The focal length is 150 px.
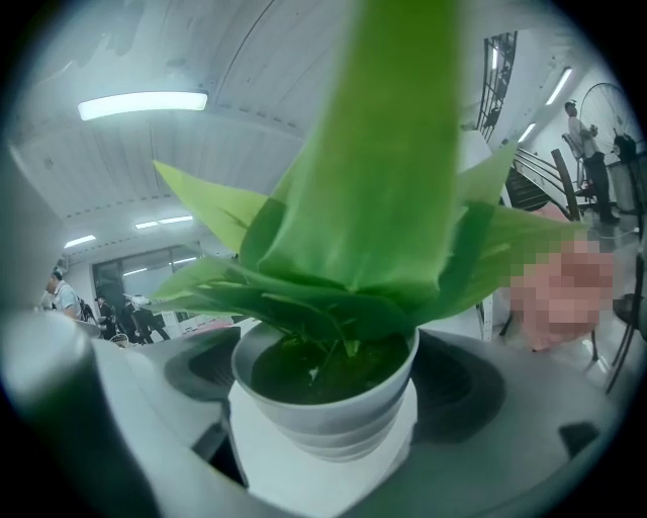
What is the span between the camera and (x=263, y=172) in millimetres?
2566

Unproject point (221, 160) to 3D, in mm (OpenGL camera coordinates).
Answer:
(-1599, 1517, -1909)

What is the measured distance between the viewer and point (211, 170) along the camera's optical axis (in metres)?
2.010

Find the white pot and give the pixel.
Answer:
(321, 411)

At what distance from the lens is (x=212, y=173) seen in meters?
2.081

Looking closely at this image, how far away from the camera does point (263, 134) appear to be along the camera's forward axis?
172.8 cm

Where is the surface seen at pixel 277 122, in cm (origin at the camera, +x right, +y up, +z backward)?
(-60.6, 177.7, -159.9)

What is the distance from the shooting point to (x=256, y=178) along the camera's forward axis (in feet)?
8.789

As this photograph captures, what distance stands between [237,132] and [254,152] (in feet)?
1.627

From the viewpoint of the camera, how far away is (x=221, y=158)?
1.870 m

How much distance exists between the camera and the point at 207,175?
2.075 metres

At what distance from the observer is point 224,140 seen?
157.3cm
